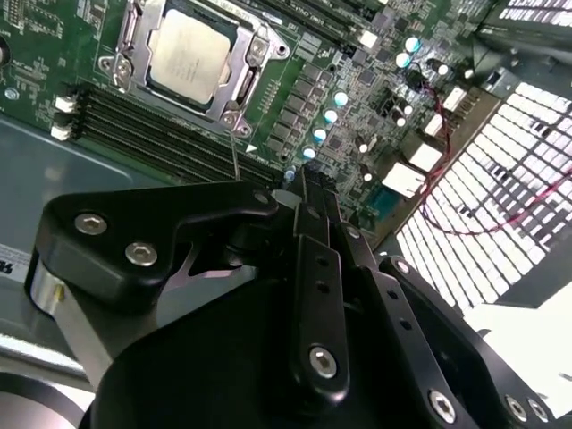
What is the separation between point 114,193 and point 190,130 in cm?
16.3

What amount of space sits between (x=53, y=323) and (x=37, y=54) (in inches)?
8.31

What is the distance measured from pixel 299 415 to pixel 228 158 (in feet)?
0.677

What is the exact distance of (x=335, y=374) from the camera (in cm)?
6.2

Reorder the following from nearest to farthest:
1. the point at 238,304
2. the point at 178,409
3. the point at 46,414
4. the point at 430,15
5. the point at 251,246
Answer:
the point at 178,409, the point at 238,304, the point at 251,246, the point at 430,15, the point at 46,414

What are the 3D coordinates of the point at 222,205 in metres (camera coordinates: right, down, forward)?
(-0.017, -0.002, 0.100)

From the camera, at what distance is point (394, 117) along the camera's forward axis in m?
0.223

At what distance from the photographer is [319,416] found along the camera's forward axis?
0.195 feet

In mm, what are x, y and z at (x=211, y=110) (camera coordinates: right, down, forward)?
(-46, -65, 224)

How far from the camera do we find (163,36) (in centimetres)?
20.2

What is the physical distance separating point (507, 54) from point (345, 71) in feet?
0.288

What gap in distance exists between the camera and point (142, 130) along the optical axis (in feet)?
0.780

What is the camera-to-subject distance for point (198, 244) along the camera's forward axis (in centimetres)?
9.8

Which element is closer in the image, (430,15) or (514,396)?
(514,396)

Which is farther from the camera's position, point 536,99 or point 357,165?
point 357,165

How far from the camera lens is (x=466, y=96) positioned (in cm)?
20.6

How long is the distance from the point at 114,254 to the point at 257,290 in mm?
32

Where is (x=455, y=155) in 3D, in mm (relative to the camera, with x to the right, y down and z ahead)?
(100, -34, 206)

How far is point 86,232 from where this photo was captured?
7.0 cm

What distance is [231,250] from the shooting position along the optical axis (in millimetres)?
108

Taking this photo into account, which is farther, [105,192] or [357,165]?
[357,165]

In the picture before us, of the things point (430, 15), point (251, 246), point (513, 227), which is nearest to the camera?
point (251, 246)

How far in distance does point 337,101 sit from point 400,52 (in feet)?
0.150
